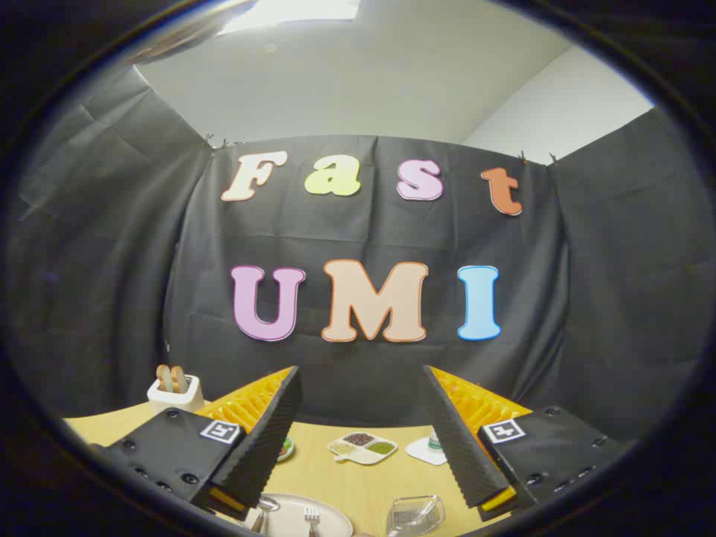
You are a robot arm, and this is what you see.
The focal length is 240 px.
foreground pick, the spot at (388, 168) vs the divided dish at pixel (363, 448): divided dish at pixel (363, 448)
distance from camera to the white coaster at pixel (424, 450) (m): 0.462
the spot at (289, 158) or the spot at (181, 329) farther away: spot at (289, 158)
